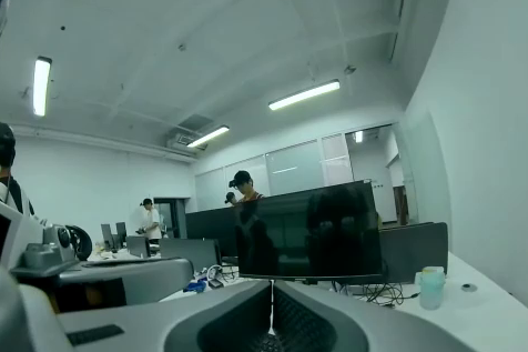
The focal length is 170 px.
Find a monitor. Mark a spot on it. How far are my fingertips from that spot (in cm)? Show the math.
Where the fingertips would meet: at (266, 278), depth ≈ 10.7 cm
Monitor: at (315, 233), depth ≈ 63.2 cm
Forward = object depth - fingertip depth = 63.2 - 10.7 = 52.5 cm
Right of the fingertips ≈ 15.7 cm
Down from the fingertips ≈ 7.9 cm
Total distance = sqrt(forward^2 + right^2 + down^2) = sqrt(52.5^2 + 15.7^2 + 7.9^2) = 55.4 cm
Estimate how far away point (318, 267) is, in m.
0.612
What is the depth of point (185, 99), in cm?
274.4
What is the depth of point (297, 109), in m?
3.140
